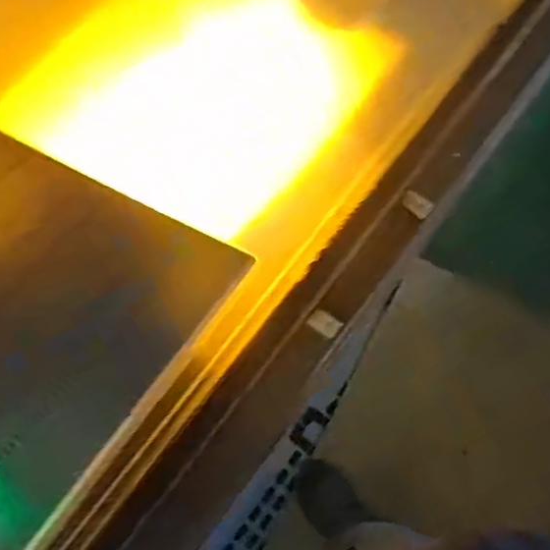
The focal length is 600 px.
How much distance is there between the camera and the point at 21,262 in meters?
0.649

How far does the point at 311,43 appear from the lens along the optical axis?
104.7cm

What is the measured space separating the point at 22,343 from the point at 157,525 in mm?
889

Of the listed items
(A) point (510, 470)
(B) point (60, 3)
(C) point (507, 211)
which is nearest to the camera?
(B) point (60, 3)

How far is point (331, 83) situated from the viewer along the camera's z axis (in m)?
1.067

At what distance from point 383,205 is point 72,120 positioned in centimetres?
64.8

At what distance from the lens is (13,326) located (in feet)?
2.082

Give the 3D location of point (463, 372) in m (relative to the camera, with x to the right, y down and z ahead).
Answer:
(0.467, 0.243, 1.432)

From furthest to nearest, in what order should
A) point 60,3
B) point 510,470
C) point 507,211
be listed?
point 507,211 → point 510,470 → point 60,3

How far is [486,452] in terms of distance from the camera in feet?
4.576

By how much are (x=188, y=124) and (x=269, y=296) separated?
0.590 m

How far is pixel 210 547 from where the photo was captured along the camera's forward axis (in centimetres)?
140.4

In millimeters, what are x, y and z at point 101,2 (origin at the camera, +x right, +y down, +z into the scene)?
(-273, -441, 1049)

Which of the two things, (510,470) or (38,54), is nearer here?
(38,54)

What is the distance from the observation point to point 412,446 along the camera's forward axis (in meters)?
1.448

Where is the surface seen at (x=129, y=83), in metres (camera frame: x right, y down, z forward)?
(-0.242, -0.325, 1.094)

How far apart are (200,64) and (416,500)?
3.552 ft

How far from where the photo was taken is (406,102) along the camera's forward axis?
0.900 meters

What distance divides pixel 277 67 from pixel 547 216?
0.933 m

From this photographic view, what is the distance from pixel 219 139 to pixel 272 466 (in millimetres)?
777

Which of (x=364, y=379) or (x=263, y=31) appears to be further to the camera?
(x=364, y=379)

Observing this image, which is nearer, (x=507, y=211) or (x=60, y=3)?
(x=60, y=3)

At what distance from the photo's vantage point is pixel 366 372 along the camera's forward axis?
149.1 cm
